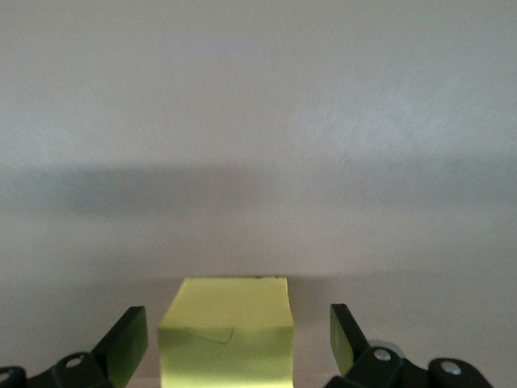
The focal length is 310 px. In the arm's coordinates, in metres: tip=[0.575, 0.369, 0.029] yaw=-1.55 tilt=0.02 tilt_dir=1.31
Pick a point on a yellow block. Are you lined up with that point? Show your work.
Yellow block: at (224, 331)
Spot straight below the gripper: (239, 309)
Gap right in the picture ≈ -0.005 m
Gap up in the picture ≈ 0.004 m
Picture right, in the arm's axes = (cos(yaw), sin(yaw)) = (cos(-1.55), sin(-1.55)) = (0.021, -1.000)
Picture up, in the arm's axes = (-sin(yaw), cos(yaw)) = (1.000, 0.021)
Move = gap right * picture right + gap up * picture up = -0.005 * (0.021, -1.000) + 0.004 * (1.000, 0.021) = (0.004, 0.005) m
Target = tip + move = (0.575, 0.369) + (0.004, 0.005) = (0.579, 0.374) m
Length of the move = sqrt(0.004^2 + 0.005^2) = 0.006 m
Lined up (within 0.02 m)? 0.006 < 0.02, so yes
